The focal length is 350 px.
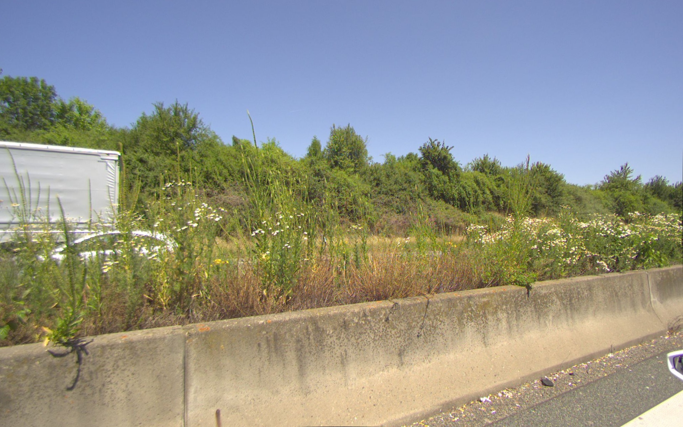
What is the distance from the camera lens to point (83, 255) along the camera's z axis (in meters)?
2.38

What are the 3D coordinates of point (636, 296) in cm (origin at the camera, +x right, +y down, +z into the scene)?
(401, 106, 480)

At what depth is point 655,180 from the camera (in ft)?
220

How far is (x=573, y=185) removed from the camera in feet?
167

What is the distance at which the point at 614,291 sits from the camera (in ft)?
14.8

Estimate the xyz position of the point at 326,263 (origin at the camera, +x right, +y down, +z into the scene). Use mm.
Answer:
(-195, 501, 3844)

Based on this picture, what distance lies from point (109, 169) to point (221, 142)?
2847cm

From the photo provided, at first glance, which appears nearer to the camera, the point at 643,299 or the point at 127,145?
the point at 643,299

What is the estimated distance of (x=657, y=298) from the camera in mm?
5157

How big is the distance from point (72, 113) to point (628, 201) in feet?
236

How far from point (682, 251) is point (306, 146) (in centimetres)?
3176

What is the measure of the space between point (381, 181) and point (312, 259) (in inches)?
1199

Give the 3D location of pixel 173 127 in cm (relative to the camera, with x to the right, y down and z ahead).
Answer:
(-1280, -638, 2622)

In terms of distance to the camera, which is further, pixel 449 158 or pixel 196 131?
pixel 449 158

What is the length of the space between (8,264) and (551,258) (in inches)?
196

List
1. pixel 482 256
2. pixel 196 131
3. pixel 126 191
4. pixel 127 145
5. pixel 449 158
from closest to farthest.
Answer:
1. pixel 126 191
2. pixel 482 256
3. pixel 127 145
4. pixel 196 131
5. pixel 449 158

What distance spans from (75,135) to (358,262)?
1149 inches

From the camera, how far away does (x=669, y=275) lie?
17.8 ft

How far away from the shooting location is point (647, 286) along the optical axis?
198 inches

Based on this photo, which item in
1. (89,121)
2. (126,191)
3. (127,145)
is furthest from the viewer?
(89,121)

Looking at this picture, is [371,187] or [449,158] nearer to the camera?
[371,187]

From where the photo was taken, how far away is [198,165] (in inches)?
1039

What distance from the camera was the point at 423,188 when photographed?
120 ft
